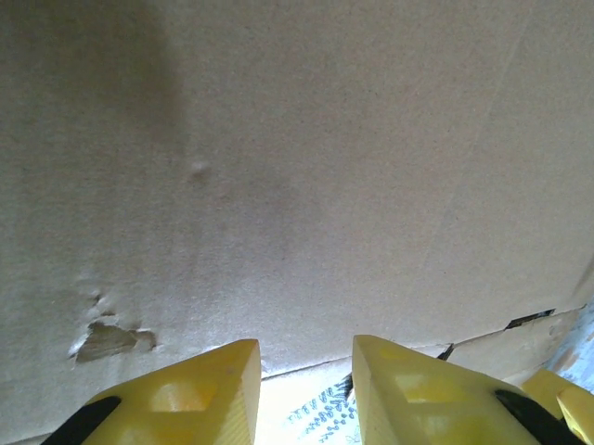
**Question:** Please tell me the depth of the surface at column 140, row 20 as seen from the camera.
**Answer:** About 0.073 m.

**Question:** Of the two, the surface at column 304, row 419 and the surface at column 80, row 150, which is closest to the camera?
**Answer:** The surface at column 80, row 150.

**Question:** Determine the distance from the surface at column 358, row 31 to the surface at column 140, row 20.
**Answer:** About 0.053 m.

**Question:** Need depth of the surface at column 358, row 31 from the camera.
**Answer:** About 0.094 m.

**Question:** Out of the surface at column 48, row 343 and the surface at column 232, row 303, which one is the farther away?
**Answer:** The surface at column 232, row 303.

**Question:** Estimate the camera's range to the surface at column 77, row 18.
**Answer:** About 0.068 m.

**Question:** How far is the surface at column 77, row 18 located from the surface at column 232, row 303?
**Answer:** About 0.087 m.

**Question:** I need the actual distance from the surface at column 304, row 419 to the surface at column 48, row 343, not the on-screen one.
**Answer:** About 0.129 m.

